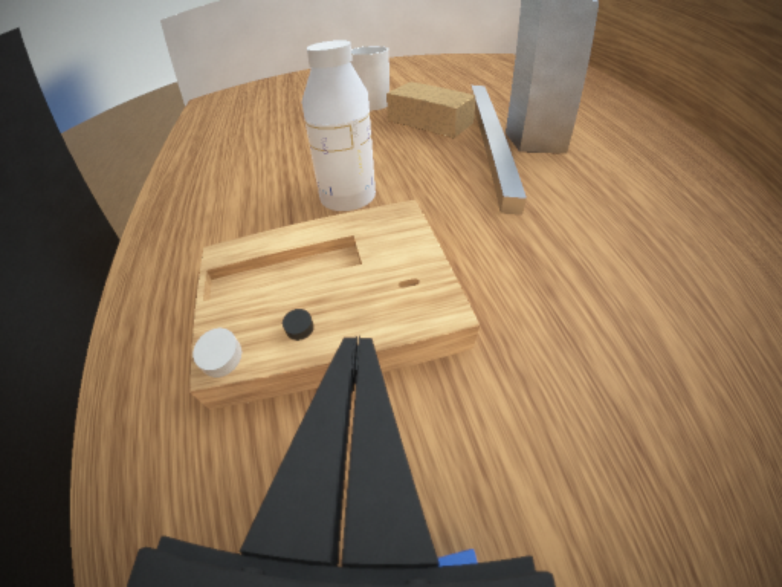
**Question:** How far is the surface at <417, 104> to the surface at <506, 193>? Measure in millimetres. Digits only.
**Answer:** 167

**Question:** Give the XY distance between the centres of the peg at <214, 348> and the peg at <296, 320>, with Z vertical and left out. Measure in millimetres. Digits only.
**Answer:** 47

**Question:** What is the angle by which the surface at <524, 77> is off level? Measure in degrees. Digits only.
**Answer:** 89

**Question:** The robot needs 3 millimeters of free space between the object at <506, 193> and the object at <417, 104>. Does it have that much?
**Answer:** yes

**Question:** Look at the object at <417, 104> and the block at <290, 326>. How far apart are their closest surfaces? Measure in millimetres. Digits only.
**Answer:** 155

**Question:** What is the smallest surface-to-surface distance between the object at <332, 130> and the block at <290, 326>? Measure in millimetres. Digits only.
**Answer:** 33

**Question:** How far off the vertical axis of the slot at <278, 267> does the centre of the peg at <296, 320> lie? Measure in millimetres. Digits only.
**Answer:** 50

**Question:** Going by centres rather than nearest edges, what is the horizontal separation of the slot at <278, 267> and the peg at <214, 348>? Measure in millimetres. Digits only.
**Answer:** 67

